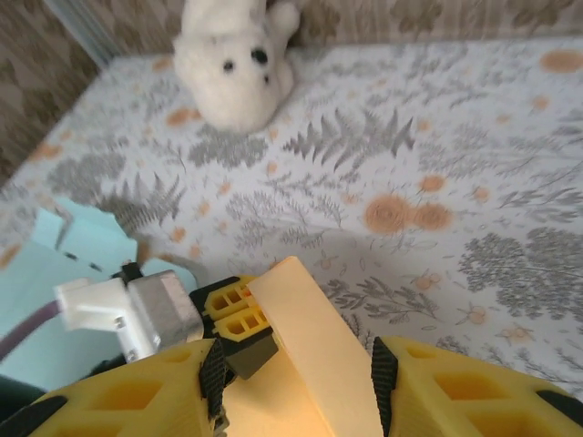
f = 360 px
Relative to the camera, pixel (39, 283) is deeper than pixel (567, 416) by 38.1 centimeters.
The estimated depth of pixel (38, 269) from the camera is 44.7 centimeters.
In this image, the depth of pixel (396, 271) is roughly 31.9 centimeters.
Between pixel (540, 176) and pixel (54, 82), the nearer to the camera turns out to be pixel (540, 176).
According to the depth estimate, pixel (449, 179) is 35.2 centimeters from the camera.
